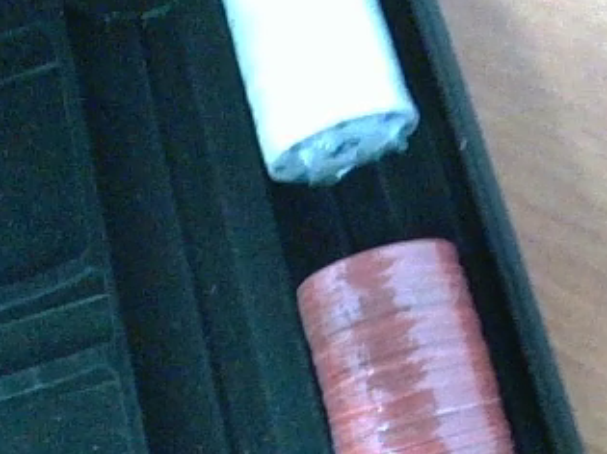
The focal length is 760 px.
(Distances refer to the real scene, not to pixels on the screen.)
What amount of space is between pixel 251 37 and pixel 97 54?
0.187ft

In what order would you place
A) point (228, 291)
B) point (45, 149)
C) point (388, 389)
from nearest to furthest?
point (388, 389), point (228, 291), point (45, 149)

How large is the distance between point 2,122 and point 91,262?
0.063 m

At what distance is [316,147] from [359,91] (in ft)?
0.054

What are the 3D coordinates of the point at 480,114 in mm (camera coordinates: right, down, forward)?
(49, -31, 206)

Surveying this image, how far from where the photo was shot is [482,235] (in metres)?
0.172

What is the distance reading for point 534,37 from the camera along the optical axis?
208 mm

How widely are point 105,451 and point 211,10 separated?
0.122m

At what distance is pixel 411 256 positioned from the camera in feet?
0.529

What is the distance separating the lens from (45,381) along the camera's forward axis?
19.9 centimetres

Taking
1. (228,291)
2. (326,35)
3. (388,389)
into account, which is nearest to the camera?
(388,389)

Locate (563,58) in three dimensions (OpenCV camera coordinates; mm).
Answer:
(72, -46, 205)

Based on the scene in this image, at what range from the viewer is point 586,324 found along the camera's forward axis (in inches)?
7.39

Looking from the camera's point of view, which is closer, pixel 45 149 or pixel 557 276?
pixel 557 276

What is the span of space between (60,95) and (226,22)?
2.26 inches

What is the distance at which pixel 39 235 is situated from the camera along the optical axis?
0.219 meters

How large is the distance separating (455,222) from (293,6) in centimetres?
6.4

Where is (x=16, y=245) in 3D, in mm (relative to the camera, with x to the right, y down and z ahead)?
(-82, 5, 220)

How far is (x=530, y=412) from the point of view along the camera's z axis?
161mm

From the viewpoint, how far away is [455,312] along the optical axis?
6.27 inches

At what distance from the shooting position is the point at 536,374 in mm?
158

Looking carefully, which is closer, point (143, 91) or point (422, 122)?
point (422, 122)
